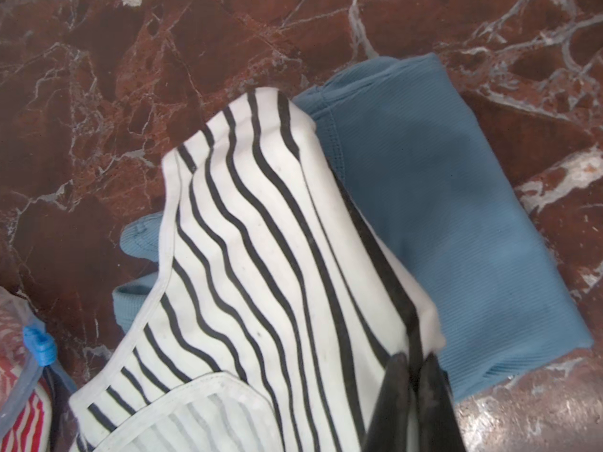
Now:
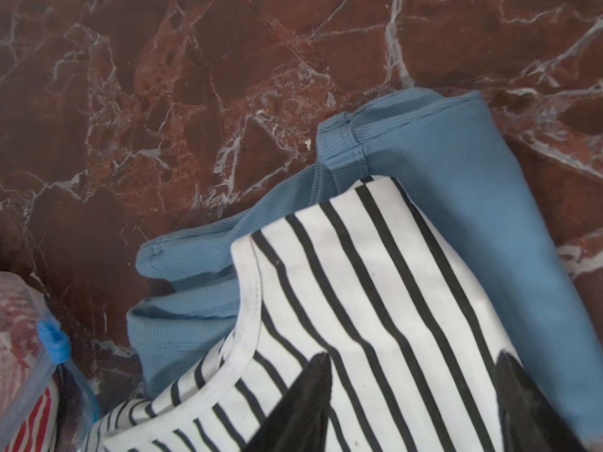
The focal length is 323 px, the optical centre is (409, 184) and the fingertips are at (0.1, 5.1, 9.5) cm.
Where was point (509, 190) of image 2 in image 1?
[469, 134]
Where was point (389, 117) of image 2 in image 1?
[354, 82]
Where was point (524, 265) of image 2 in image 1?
[484, 205]
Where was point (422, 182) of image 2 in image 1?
[387, 136]
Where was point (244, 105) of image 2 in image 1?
[223, 97]
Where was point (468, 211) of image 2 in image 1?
[430, 160]
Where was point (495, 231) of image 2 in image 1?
[456, 176]
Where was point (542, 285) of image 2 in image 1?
[502, 221]
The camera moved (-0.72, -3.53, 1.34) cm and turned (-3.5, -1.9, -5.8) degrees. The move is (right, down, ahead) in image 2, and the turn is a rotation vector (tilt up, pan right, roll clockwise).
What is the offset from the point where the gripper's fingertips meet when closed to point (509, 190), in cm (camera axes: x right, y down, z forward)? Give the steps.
Same point in image 1: (469, 134)
Lens distortion: small
With the camera's turn undone = (469, 134) rotated by (3.5, 1.9, 5.8) degrees = (487, 120)
Disparity in y = 120 - 190 = -70 px
Pixels from centre = 120 - 184 = -64 px
Depth = (focal length * move down - pixels from centre * move ahead) / disparity = (323 * (-3.53) - (-64) * 1.34) / (-70) = (-1140.19 - (-85.76)) / (-70) = -1054.43 / (-70) = 15.1 cm
Right of the camera = (x - centre x) * depth / focal length = (509 - 409) * 15.1 / 323 = 4.7 cm
Down from the camera = (y - centre y) * depth / focal length = (190 - 184) * 15.1 / 323 = 0.3 cm
From the fingertips = (right, down, depth) - fingertips = (4.7, 0.3, 15.1) - (0.1, 5.1, 9.5) = (4.6, -4.8, 5.6) cm
Is that point where the fingertips would close? no
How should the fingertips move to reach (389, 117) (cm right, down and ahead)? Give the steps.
Same point in image 1: (354, 82)
Lens distortion: small
With the camera's turn undone = (354, 82) rotated by (3.5, 1.9, 5.8) degrees = (376, 56)
Disparity in y = 56 - 117 = -61 px
Pixels from centre = 56 - 184 = -128 px
Depth = (focal length * move down - pixels from centre * move ahead) / disparity = (323 * (-3.53) - (-128) * 1.34) / (-61) = (-1140.19 - (-171.52)) / (-61) = -968.67 / (-61) = 15.9 cm
Right of the camera: about -1.0 cm
Down from the camera: about -3.1 cm
From the fingertips = (right, down, depth) - fingertips = (-1.0, -3.1, 15.9) - (0.1, 5.1, 9.5) = (-1.1, -8.2, 6.4) cm
Is that point where the fingertips would close? no
